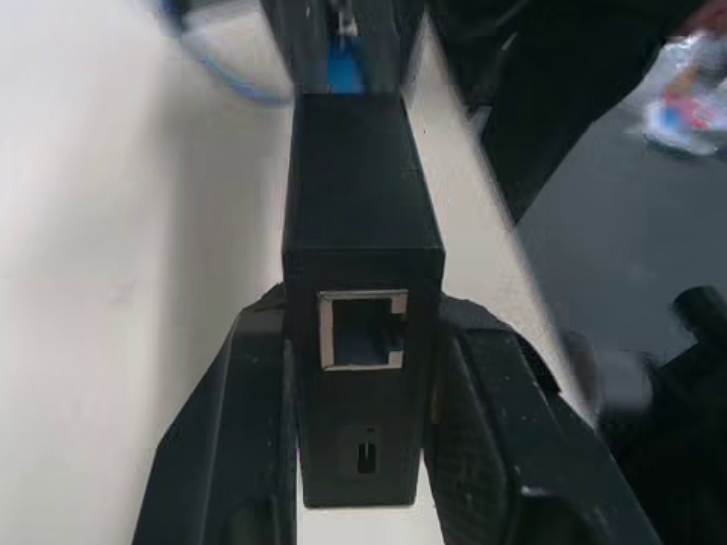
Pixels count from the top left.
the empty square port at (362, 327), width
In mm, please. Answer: about 11 mm
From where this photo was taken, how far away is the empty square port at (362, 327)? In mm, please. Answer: about 76 mm
